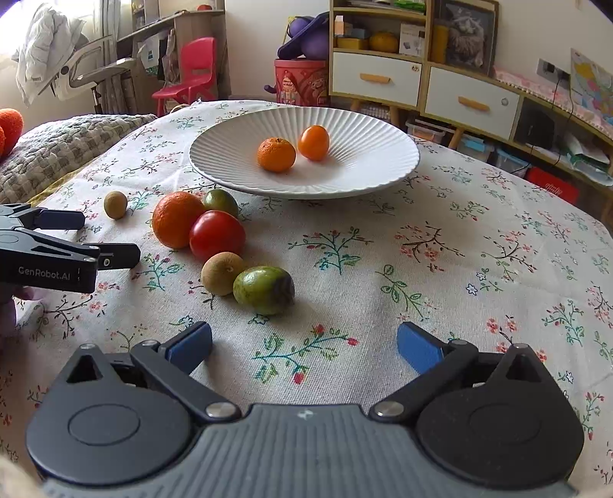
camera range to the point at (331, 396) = 12 cm
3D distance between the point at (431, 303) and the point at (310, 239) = 9 cm
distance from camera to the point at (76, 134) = 33 cm
